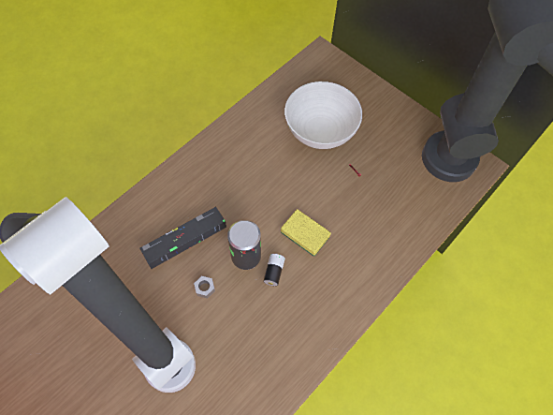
sensor-to-sponge located at (305,232) distance (centimeters) ... 113
the sponge located at (305,232) to the can located at (244,244) straight line (centimeters) ... 18
the bowl located at (323,114) depth (centimeters) ... 130
distance camera to the spot at pixel (337,114) (centimeters) ... 129
the can located at (244,244) or the spot at pixel (509,15) in front ... spot at pixel (509,15)
the spot at pixel (173,250) z distance from camera (centimeters) ... 110
closest between the nut located at (200,283) and the spot at pixel (49,193) ... nut located at (200,283)
